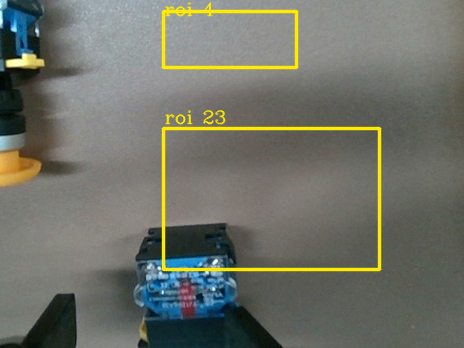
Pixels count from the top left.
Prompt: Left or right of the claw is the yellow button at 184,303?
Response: Right.

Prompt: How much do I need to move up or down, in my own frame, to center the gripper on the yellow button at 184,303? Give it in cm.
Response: Up: 1.5 centimeters.

